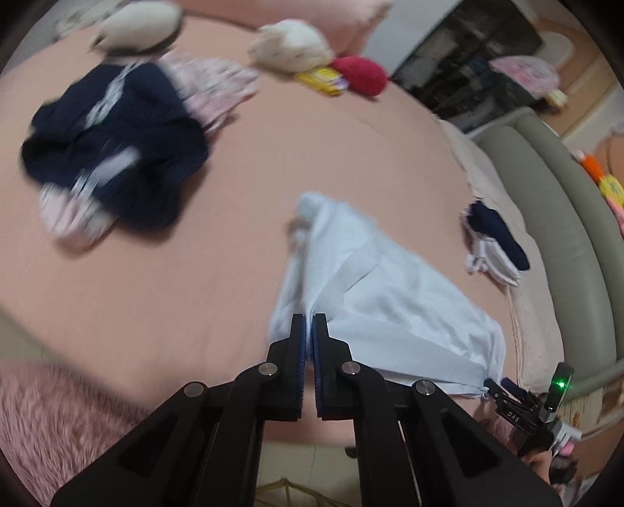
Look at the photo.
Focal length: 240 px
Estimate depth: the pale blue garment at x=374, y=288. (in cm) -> Roughly 19.6 cm.
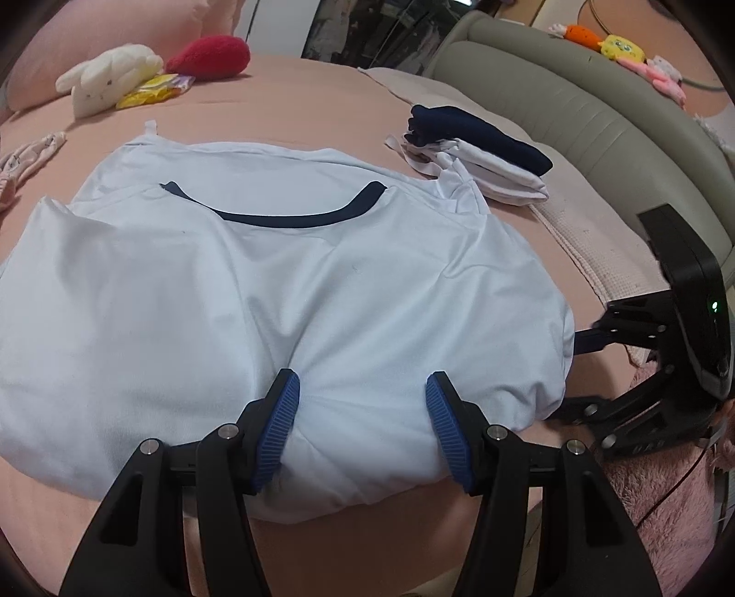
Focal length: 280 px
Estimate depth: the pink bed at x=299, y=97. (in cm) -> Roughly 41.0 cm.
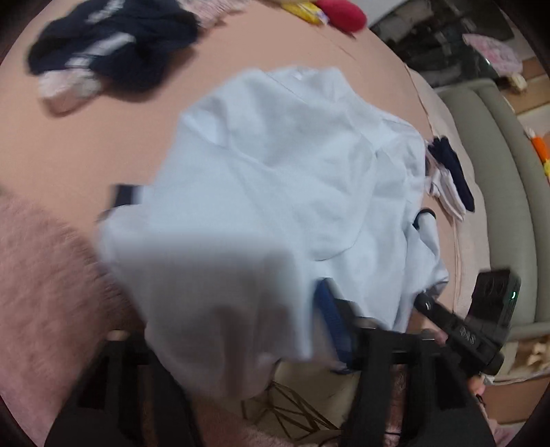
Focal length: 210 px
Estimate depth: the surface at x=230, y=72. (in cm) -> Roughly 18.2 cm.
